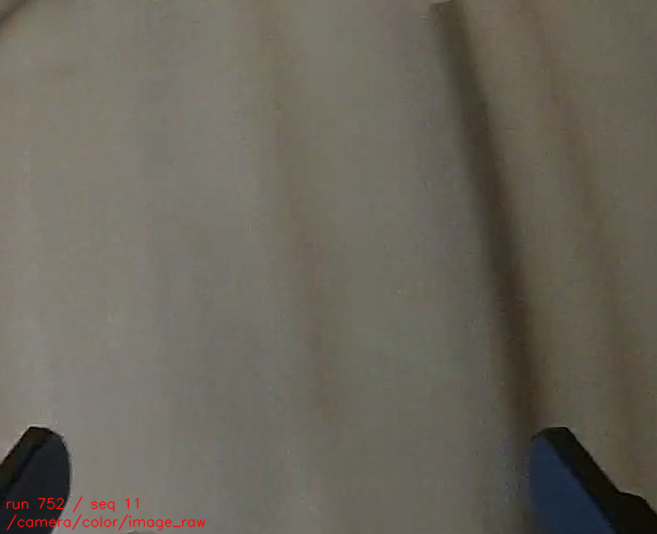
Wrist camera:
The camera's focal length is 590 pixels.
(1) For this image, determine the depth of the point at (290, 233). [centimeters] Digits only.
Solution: 18.7
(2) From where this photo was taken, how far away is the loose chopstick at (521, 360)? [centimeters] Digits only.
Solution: 18.5
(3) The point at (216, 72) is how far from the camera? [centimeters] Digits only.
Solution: 19.4
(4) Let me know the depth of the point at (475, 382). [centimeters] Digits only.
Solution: 18.3
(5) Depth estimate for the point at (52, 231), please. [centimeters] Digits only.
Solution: 18.3
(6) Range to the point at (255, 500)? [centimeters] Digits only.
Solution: 17.4
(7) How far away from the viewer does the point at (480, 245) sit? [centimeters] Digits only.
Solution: 18.9
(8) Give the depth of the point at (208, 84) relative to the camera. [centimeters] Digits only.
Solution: 19.3
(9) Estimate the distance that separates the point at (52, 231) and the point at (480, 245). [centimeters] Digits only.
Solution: 14.3
